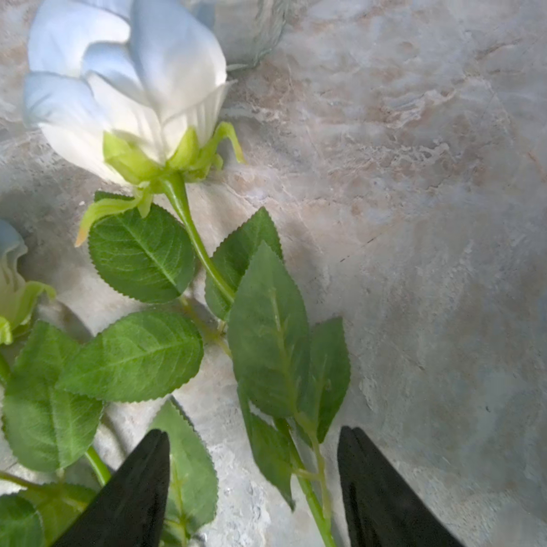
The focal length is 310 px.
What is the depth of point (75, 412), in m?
0.124
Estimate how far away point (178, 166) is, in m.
0.116
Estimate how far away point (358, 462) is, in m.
0.083
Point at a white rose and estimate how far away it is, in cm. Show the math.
Location: (128, 65)
Opposite edges: (24, 91), (226, 91)
Size in the image = 226 - 24 = 202 px
Physical size ~ 6.6 cm
Depth = focal length * physical size / size in the image = 310 * 6.6 / 202 = 10.1 cm
